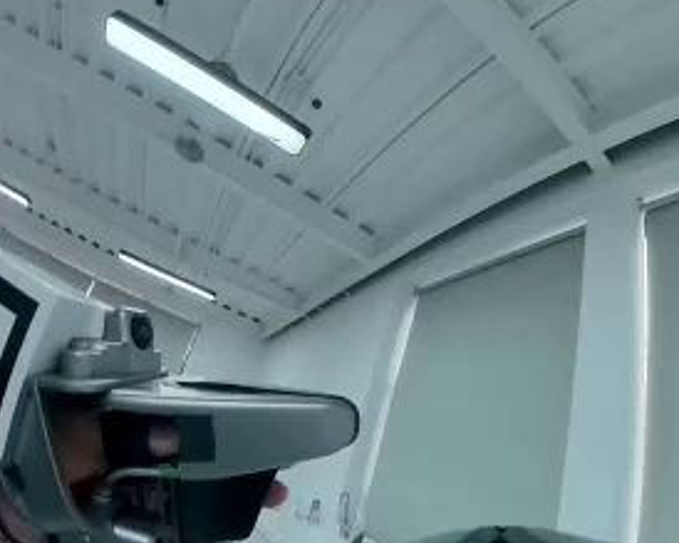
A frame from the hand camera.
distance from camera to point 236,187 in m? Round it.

approx. 2.7 m

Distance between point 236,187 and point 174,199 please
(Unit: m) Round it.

approx. 1.1 m

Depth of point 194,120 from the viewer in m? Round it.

approx. 2.5 m

